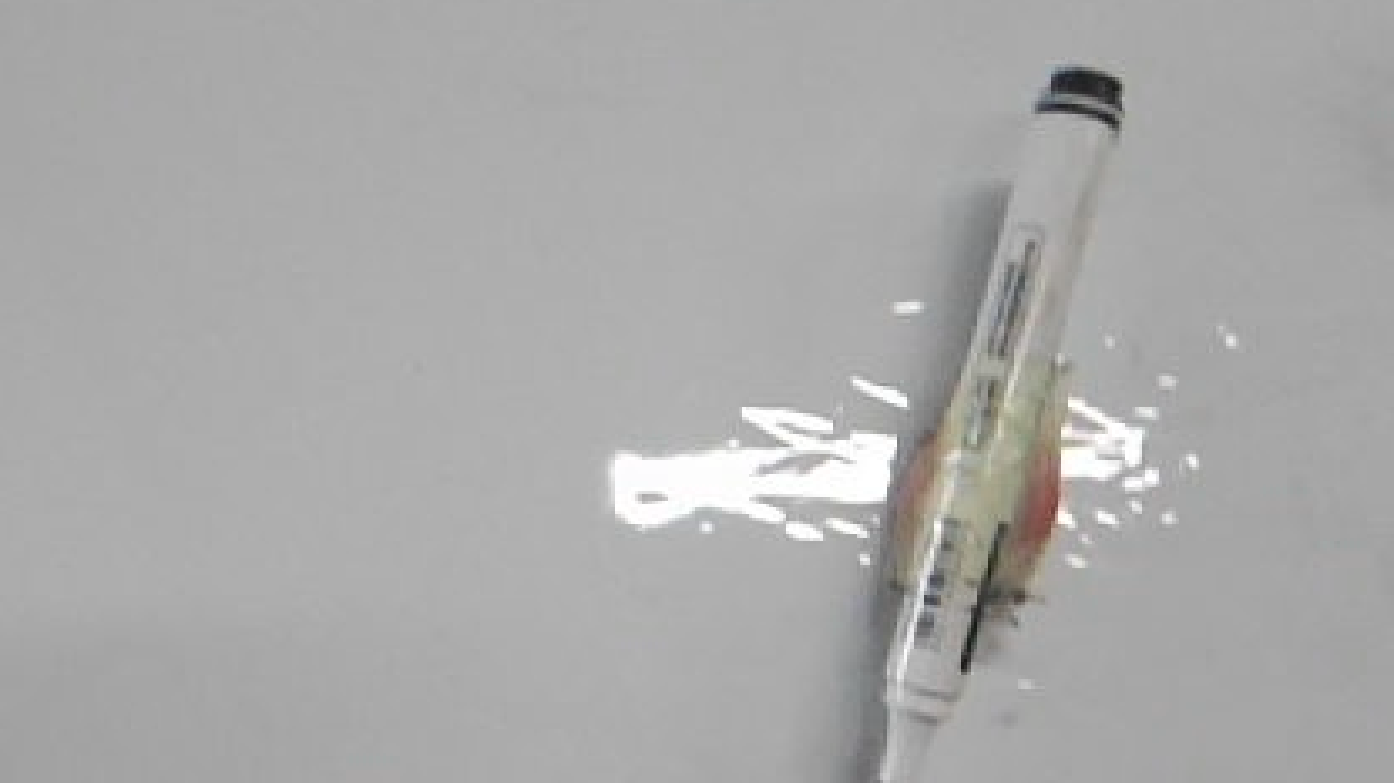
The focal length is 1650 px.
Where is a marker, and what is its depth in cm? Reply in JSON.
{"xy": [975, 502], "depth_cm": 29.8}
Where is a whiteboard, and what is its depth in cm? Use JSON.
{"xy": [183, 458], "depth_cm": 31.7}
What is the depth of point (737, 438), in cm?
31.9
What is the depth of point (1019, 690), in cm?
32.4
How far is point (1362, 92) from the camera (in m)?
0.32
